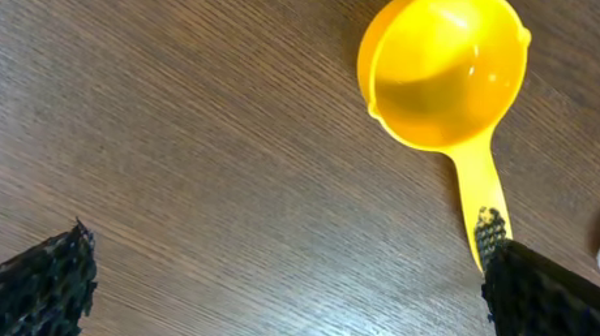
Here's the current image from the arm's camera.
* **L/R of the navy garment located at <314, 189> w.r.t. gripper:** Navy garment not found.
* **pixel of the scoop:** <444, 64>
